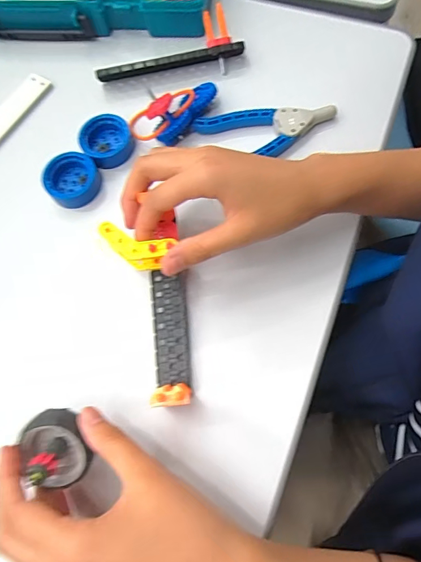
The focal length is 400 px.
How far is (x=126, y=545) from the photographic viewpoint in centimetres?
21.3

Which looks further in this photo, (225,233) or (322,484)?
(322,484)

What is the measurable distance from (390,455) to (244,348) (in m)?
0.168

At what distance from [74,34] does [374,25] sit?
31.6 centimetres

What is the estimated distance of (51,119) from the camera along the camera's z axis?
41.0cm

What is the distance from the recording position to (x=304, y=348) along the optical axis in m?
0.317

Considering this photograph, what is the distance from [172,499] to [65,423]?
85mm

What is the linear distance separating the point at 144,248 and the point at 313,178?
0.426ft

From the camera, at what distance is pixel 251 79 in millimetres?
412

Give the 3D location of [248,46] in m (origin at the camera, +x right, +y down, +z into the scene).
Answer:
(0.040, -0.241, 0.408)

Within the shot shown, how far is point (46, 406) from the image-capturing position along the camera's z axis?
32.9cm

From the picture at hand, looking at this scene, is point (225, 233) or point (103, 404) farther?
point (103, 404)

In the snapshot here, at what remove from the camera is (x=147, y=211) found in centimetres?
28.0

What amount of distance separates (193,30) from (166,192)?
0.821 feet

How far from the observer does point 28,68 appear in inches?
16.84

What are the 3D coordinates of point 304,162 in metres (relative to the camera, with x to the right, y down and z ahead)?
(0.070, -0.089, 0.299)

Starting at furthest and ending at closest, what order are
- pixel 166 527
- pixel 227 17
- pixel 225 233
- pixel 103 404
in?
pixel 227 17 → pixel 103 404 → pixel 225 233 → pixel 166 527

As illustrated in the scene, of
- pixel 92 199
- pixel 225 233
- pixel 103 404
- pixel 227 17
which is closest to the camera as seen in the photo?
pixel 225 233

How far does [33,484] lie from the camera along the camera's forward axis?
0.788 feet

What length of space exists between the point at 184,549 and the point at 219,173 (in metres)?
0.218

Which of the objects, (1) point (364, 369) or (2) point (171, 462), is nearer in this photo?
(2) point (171, 462)

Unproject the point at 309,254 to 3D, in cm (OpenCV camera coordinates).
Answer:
(8.4, -2.3, 34.0)

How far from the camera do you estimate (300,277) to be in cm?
33.4
